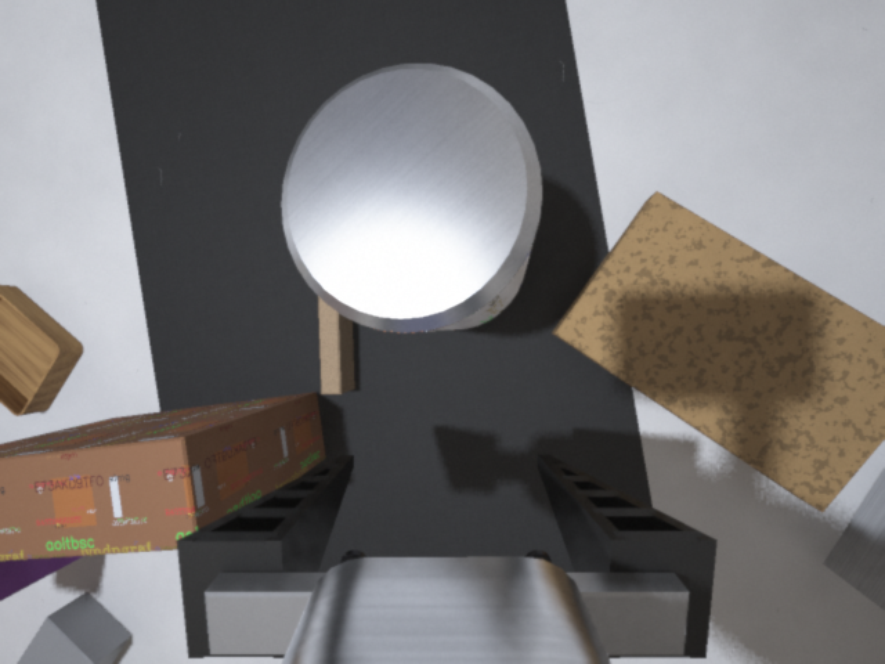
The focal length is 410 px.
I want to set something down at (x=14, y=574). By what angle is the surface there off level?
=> about 90 deg
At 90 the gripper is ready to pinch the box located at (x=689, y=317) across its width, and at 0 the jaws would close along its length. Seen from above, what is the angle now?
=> about 35 deg
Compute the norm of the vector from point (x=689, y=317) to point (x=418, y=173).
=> about 14.4 centimetres
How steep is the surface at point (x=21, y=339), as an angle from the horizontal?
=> about 0 deg
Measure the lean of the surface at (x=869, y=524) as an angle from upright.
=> about 0 deg
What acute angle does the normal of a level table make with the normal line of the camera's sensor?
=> about 9 deg
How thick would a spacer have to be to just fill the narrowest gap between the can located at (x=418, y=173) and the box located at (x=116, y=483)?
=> about 7.0 centimetres
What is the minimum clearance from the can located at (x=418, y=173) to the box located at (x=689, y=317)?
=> about 2.6 centimetres
